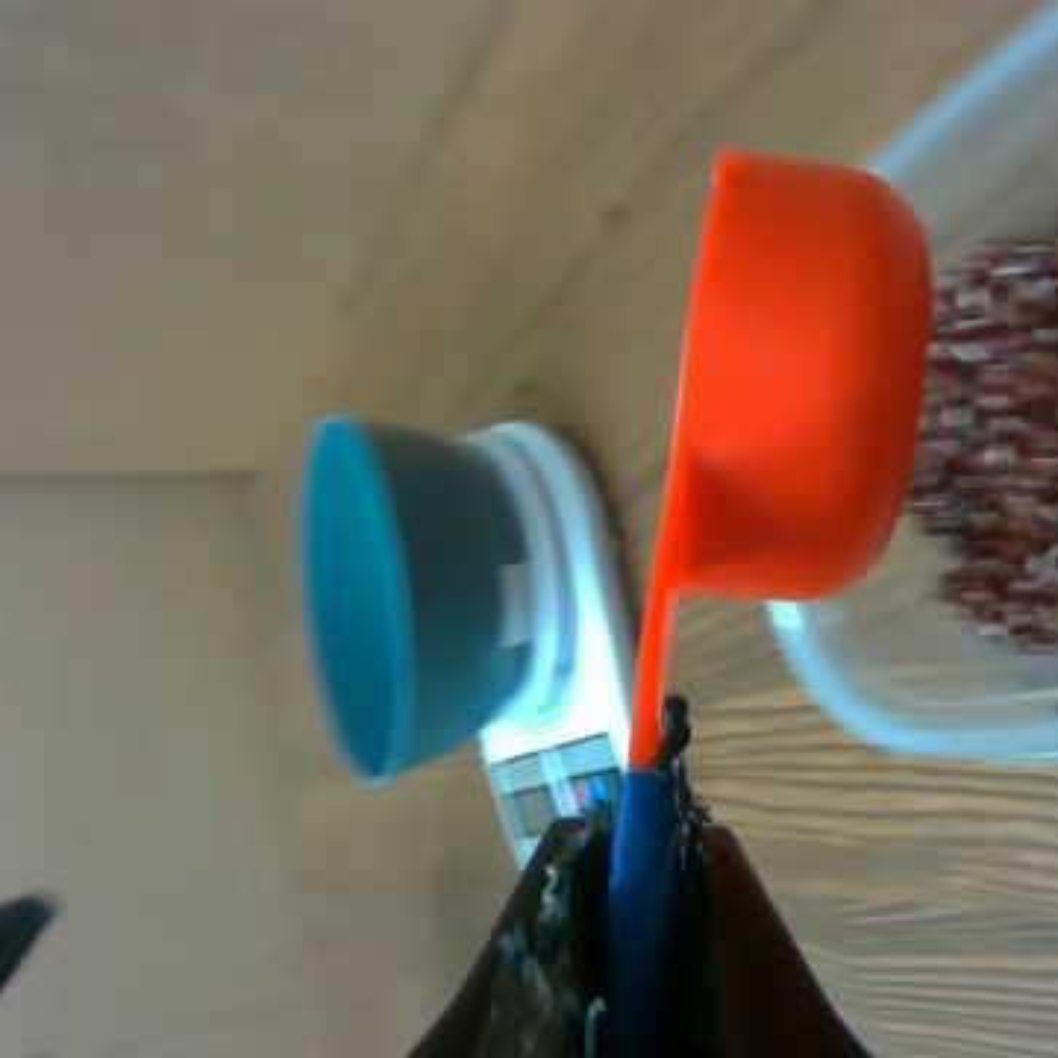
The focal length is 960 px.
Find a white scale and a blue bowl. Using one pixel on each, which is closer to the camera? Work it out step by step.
White scale: at (556, 730), depth ≈ 44.4 cm
Blue bowl: at (407, 515), depth ≈ 37.3 cm
Comparison: 37.3 < 44.4
Closer: blue bowl
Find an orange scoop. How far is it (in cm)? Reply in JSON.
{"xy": [806, 327], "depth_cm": 11.6}
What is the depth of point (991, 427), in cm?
21.2
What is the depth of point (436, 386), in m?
0.606
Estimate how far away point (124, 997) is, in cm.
98.8
